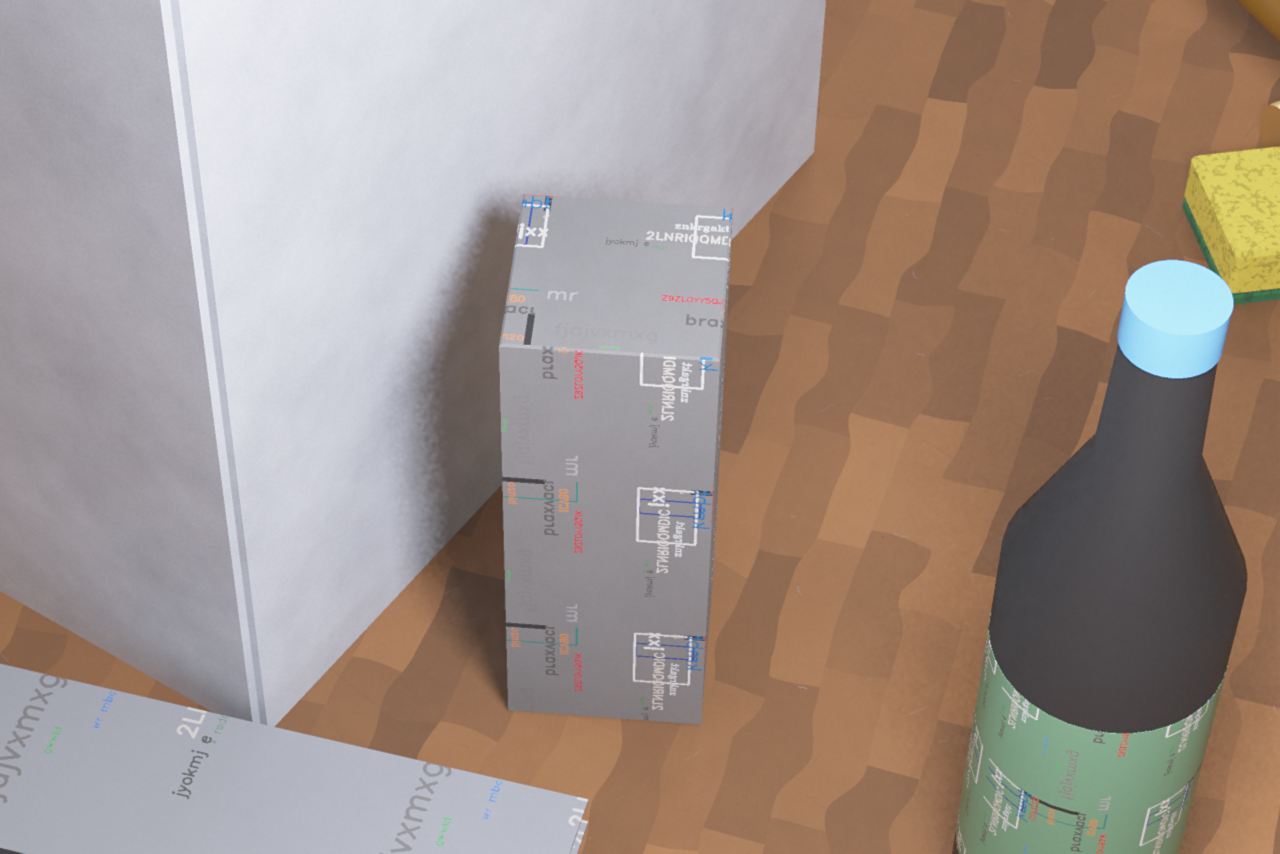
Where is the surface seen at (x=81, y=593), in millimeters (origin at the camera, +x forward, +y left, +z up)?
(1107, 208, -62)

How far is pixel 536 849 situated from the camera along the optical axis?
1.049 m

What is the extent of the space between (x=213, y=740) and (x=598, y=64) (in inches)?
11.24

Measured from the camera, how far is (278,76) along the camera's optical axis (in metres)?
0.913

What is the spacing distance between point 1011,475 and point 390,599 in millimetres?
255

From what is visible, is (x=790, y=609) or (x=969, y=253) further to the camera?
(x=969, y=253)

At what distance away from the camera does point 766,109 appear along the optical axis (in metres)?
1.258

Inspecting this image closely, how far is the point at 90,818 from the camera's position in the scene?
105.5 cm

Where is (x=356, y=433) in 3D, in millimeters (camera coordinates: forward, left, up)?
(1059, 101, -2)

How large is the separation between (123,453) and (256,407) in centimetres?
6.3

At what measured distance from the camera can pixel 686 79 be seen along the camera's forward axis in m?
1.174

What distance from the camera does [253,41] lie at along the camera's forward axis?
35.13 inches

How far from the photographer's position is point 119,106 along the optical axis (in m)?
0.893

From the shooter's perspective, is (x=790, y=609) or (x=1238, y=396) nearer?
(x=790, y=609)

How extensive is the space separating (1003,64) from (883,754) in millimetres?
404

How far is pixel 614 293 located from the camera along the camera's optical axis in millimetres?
984

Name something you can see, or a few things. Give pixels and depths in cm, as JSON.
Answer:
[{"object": "bottle", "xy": [1113, 606], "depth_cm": 88.6}]

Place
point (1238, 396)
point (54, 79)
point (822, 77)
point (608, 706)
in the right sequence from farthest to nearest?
point (822, 77), point (1238, 396), point (608, 706), point (54, 79)
